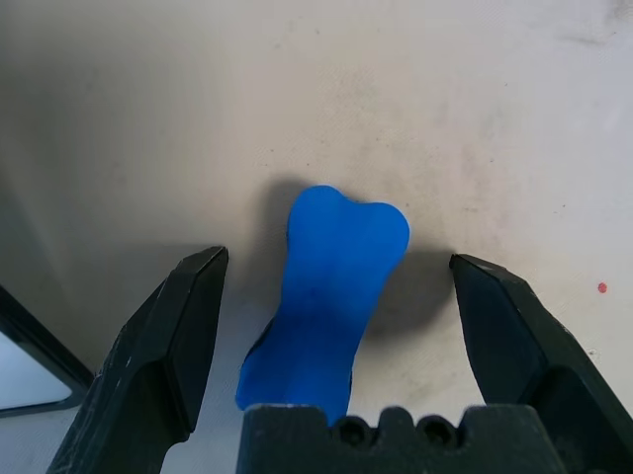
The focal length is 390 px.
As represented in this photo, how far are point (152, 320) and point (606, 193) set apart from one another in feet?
0.462

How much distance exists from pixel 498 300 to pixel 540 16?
89mm

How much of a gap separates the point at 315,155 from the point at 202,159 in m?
0.035

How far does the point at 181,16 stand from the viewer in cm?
11.5

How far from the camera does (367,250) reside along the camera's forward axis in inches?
4.45

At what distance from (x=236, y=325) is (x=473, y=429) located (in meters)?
0.087

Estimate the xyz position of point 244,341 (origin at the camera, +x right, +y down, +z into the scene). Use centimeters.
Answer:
(-2.3, 3.6, 13.3)

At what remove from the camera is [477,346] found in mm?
105

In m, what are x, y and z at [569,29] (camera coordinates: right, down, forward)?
(0.079, -0.064, 0.118)

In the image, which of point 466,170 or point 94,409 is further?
point 466,170

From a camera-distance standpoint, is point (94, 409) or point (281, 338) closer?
point (94, 409)

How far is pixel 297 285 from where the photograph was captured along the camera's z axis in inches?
4.49

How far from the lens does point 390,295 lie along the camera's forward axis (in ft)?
0.427

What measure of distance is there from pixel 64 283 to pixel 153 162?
0.049 meters

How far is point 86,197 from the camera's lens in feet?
0.400

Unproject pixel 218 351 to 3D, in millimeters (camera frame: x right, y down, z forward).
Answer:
(-32, 39, 133)

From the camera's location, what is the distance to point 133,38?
0.116 m

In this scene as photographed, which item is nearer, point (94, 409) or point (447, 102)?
point (94, 409)

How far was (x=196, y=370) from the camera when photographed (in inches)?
3.55

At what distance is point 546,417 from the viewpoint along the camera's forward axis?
0.259ft
